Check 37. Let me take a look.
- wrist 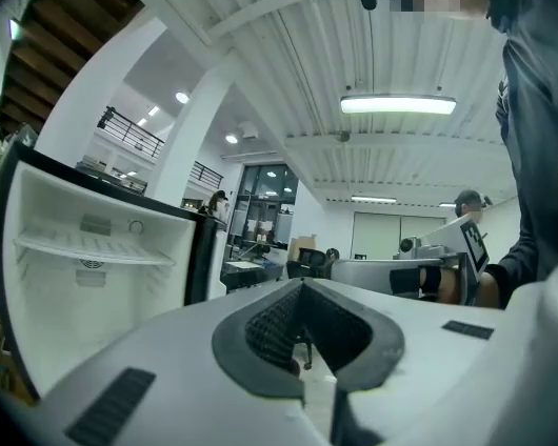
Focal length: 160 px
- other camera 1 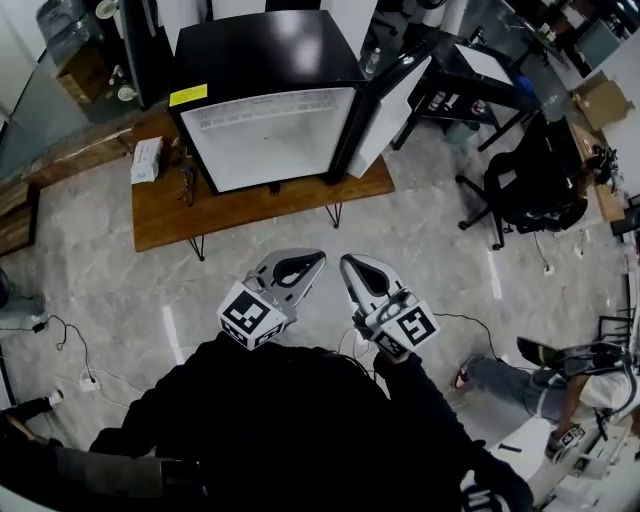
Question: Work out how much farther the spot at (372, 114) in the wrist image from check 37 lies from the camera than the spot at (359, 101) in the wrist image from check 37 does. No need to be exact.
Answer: The spot at (372, 114) in the wrist image from check 37 is 0.4 m farther back.

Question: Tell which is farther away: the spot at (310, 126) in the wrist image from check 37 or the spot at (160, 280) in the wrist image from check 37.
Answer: Probably the spot at (310, 126) in the wrist image from check 37.

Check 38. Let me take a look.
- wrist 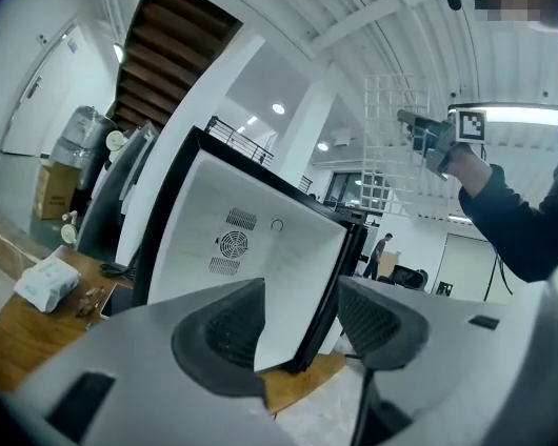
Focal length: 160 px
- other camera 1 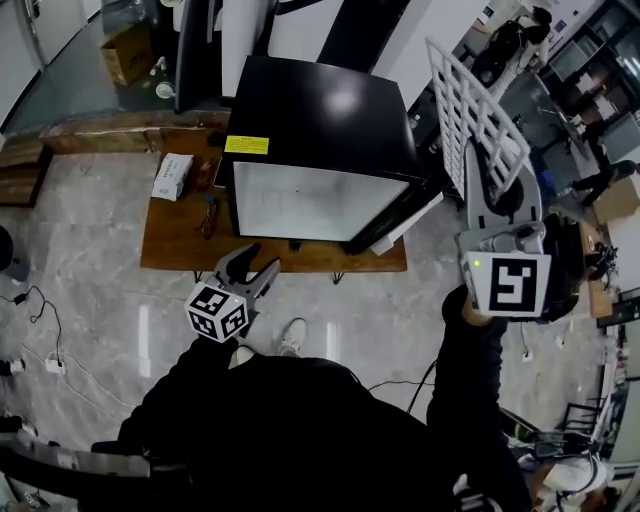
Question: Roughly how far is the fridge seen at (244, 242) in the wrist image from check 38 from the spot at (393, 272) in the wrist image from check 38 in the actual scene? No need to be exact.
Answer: About 1.5 m.

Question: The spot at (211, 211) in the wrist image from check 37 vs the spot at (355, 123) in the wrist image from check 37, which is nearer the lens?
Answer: The spot at (355, 123) in the wrist image from check 37 is nearer the lens.

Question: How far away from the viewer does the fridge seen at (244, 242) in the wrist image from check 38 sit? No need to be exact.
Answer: Estimated at 0.5 m.

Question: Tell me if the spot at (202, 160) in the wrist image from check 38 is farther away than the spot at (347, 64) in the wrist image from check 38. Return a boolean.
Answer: false

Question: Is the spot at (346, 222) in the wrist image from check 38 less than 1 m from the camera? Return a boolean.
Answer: true

